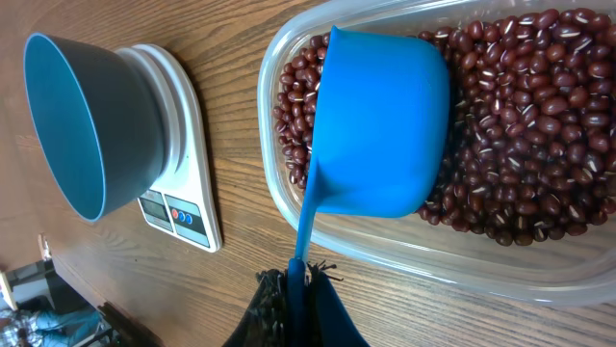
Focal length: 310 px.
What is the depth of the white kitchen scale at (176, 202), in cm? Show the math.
True span ≈ 21.9 cm
Edges: (151, 44), (183, 240)
Apparent span = √((183 - 151)² + (240 - 44)²) = 199 px
Depth = focal length × true span / apparent span = 310 × 21.9 / 199 = 34.1 cm
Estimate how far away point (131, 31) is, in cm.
36.1
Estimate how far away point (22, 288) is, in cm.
336.4
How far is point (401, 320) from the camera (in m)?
0.232
